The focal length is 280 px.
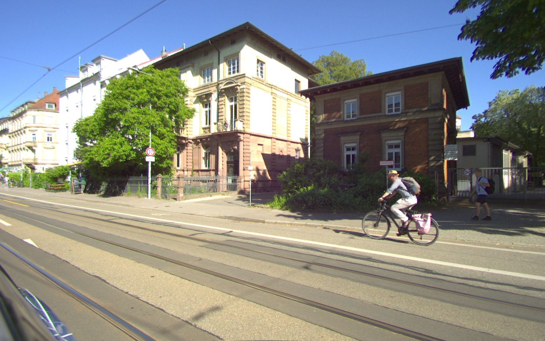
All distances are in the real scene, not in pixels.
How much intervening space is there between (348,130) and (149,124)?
44.2 feet

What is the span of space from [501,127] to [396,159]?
4325 cm

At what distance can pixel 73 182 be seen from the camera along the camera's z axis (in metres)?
25.9

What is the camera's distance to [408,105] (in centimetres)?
1622

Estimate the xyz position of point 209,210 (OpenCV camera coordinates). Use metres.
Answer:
(-3.08, 2.08, 14.92)

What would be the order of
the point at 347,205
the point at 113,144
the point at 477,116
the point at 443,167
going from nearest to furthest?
the point at 347,205, the point at 443,167, the point at 113,144, the point at 477,116

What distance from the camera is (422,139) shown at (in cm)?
1570

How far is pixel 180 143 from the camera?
26225 millimetres

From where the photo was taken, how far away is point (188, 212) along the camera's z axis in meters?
14.6

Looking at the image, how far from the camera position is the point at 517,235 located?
8054mm

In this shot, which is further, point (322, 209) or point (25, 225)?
point (322, 209)

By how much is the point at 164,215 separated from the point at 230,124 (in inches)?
494

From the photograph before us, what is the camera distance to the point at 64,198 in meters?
24.8

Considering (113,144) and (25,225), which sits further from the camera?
(113,144)

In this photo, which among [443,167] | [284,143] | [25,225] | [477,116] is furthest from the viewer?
[477,116]

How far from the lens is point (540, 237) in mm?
7732

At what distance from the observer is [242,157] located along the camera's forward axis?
2260 cm

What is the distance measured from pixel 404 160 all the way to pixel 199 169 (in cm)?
1725

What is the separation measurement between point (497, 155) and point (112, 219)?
33978 millimetres

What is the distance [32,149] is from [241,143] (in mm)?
61216

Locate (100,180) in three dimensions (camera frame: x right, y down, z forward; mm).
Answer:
(-14755, 931, 24932)

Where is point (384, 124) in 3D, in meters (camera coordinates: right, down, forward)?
(6.96, -2.65, 16.96)

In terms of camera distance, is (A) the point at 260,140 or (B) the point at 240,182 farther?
(A) the point at 260,140
